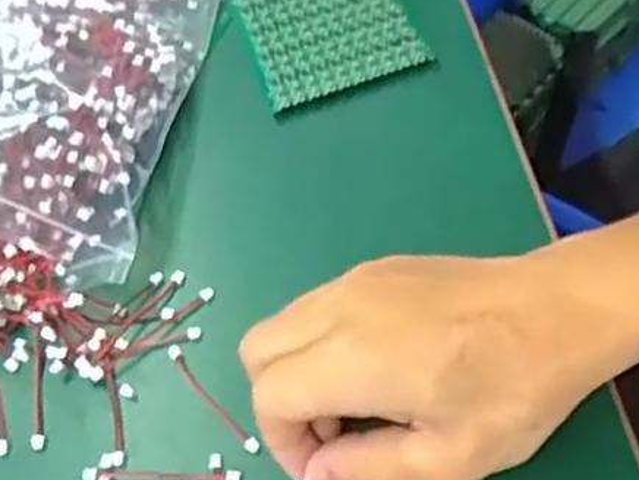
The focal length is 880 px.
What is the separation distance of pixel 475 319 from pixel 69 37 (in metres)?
0.246

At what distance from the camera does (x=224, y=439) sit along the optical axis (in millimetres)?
332

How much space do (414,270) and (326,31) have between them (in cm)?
18.5

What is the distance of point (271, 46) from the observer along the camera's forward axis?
43.6 centimetres

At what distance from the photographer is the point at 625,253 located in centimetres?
28.5

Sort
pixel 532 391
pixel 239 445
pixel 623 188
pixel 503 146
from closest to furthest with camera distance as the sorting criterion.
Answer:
pixel 532 391 < pixel 239 445 < pixel 503 146 < pixel 623 188

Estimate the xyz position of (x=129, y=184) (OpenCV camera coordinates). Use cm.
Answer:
(-8.1, -2.3, 38.6)

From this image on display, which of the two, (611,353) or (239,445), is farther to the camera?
(239,445)

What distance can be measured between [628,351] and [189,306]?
0.590 feet

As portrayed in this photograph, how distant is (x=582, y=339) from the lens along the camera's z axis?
0.880 ft

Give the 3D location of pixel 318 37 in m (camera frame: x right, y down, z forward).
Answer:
(0.000, -0.098, 0.434)

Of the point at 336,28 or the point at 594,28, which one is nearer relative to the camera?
the point at 336,28

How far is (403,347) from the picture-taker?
26.3 cm

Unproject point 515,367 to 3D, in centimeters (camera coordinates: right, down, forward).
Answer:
(6.0, 3.9, 26.4)

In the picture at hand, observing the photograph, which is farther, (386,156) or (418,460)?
(386,156)

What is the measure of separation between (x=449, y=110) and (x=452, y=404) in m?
0.190

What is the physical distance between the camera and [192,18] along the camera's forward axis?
0.464m

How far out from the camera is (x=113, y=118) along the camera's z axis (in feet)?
1.302

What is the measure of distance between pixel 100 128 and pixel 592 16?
0.554 m

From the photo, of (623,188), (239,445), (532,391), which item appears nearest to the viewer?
(532,391)

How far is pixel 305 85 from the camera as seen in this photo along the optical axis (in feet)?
1.377

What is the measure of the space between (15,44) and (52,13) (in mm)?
26

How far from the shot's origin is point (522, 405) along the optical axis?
26.6 cm
